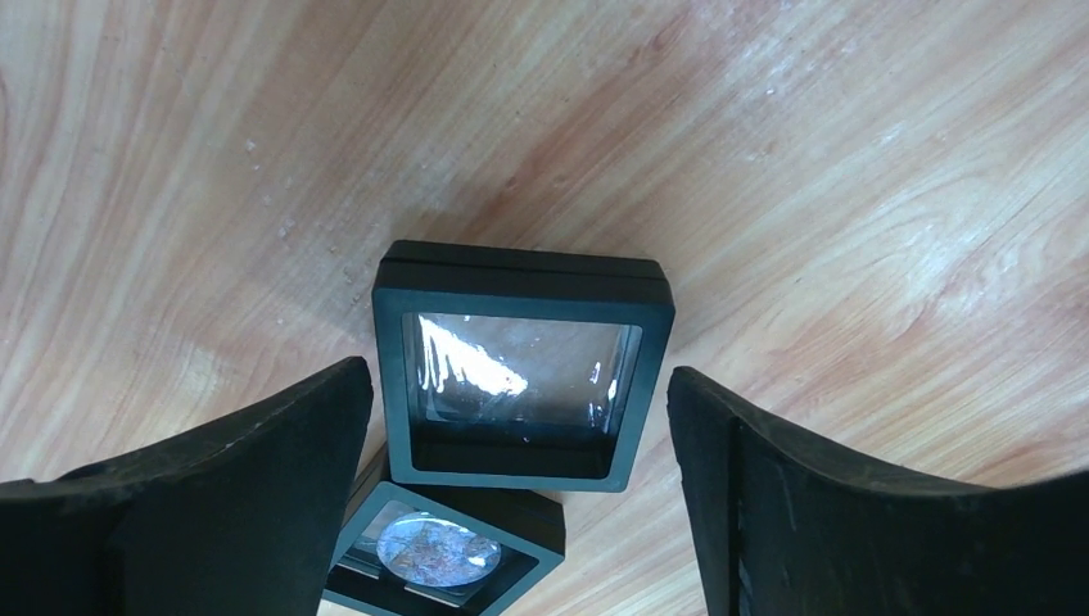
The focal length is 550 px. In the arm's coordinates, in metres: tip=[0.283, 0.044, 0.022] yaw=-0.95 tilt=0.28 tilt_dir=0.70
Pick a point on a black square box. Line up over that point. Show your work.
Black square box: at (520, 372)
Going straight down, the gripper lands at: (517, 371)
Gap right in the picture ≈ 0.001 m
Gap up in the picture ≈ -0.001 m
Picture right, in the arm's axes = (cos(yaw), sin(yaw)) = (cos(-0.95), sin(-0.95)) = (0.582, -0.813)
Picture up, in the arm's axes = (-sin(yaw), cos(yaw)) = (0.813, 0.582)
Move = gap right × picture right + gap up × picture up = 0.001 × (0.582, -0.813) + (-0.001) × (0.813, 0.582) = (0.000, -0.001) m
Target = tip + move = (0.283, 0.044) + (0.000, -0.001) = (0.283, 0.043) m
Length of the move = √(0.000² + (-0.001)²) = 0.001 m
Lined up before the move (within 0.02 m)? 0.001 < 0.02, so yes
